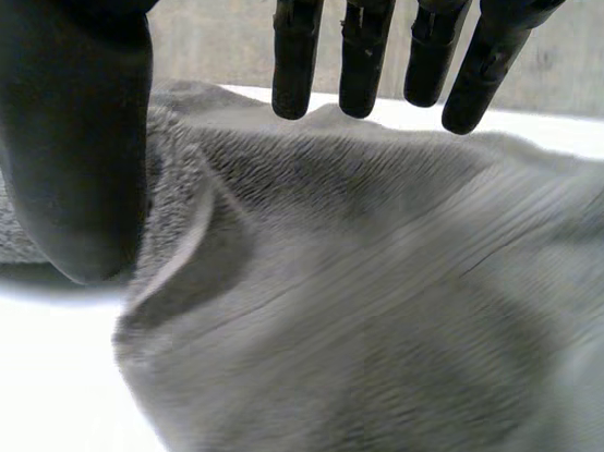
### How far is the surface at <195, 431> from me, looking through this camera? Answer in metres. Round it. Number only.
0.11

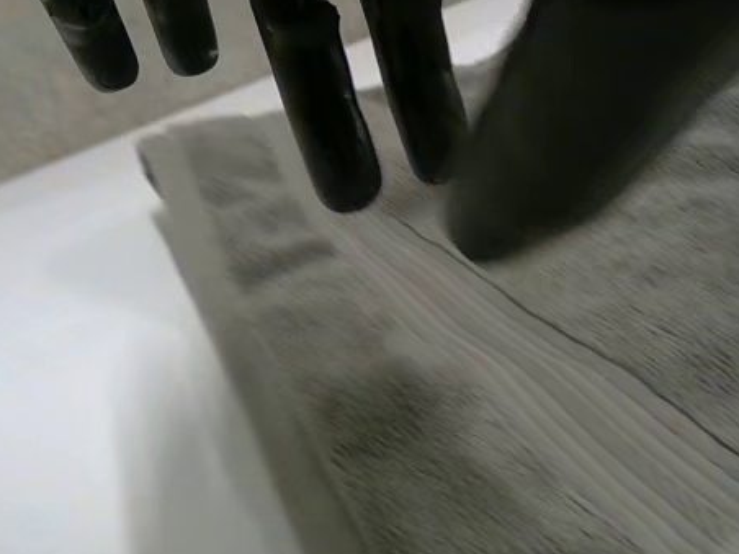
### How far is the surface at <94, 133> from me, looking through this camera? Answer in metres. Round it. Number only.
0.66

